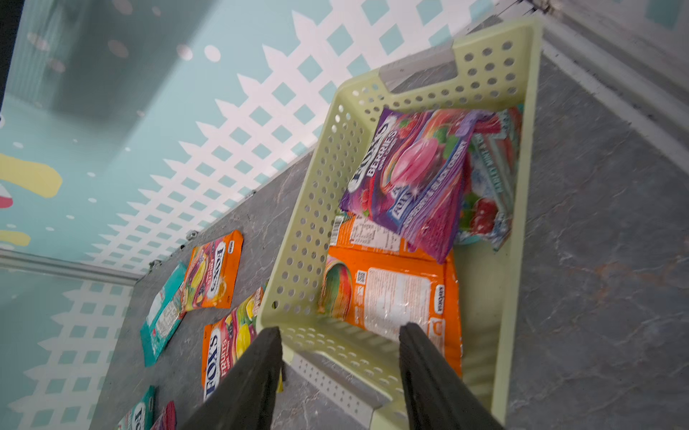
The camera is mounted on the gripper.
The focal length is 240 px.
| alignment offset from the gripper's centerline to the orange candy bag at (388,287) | 4.6cm right; 7.8cm down |
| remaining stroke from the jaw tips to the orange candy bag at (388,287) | 11.3cm |
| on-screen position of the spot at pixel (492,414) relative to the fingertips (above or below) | below |
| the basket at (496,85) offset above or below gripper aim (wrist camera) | 8.3cm up |
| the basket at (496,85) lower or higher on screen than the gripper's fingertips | higher |
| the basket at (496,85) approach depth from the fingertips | 20.0cm |
